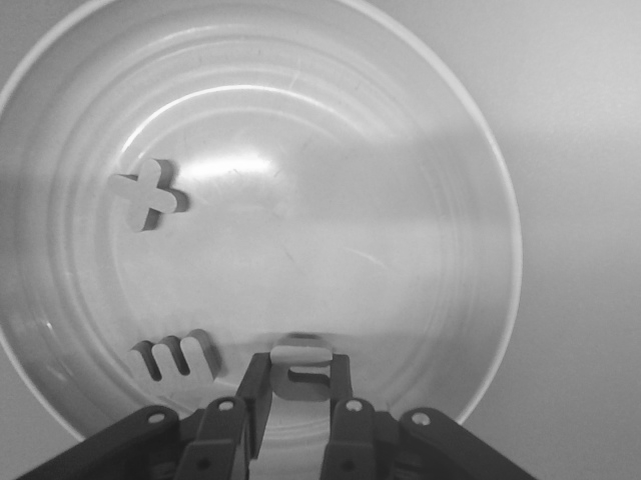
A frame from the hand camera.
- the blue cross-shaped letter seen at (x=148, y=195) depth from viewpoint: 15.5cm
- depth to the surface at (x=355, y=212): 15.0cm
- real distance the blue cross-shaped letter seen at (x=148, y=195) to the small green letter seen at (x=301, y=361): 9.0cm
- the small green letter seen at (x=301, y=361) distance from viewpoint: 15.4cm
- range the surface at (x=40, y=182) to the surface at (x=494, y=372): 18.5cm
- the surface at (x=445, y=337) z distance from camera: 15.0cm
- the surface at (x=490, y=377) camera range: 13.4cm
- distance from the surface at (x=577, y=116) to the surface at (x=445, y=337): 9.4cm
